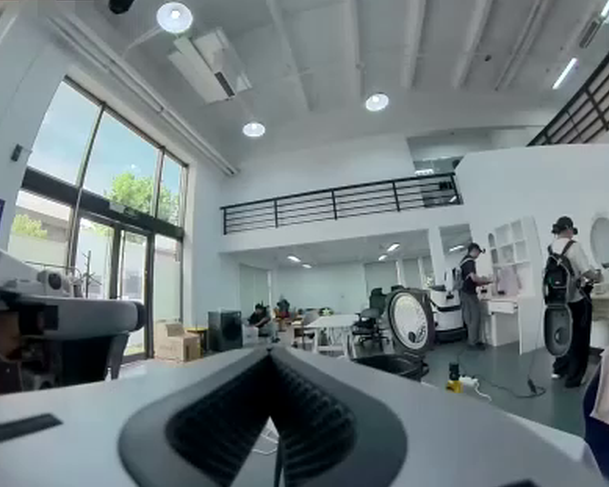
The spot at pixel (176, 158) and the spot at pixel (436, 381): distance? (in m)
roughly 6.45 m
Depth to the spot at pixel (196, 57), please. (in m)
roughly 3.21 m
From where this photo was taken, how far away is the spot at pixel (436, 381)? (in m)
roughly 2.53 m
What's the straight distance from the spot at pixel (99, 295) over to the spot at pixel (385, 162)? (in m)
roughly 6.74 m
